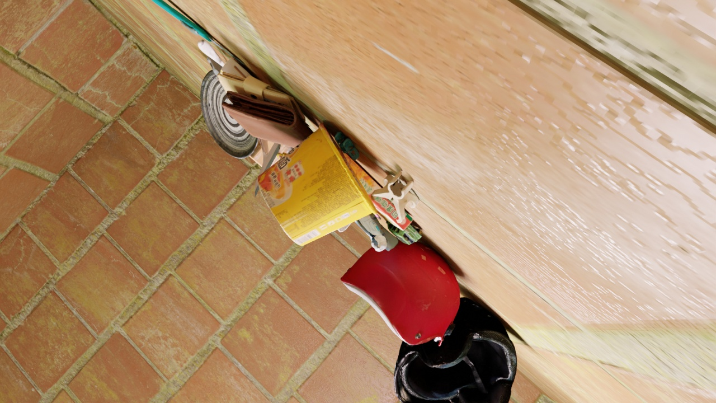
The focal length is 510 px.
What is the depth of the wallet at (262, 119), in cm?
71.8
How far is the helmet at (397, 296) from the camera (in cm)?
94.7
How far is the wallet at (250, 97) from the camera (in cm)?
71.7
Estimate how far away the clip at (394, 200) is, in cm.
61.0
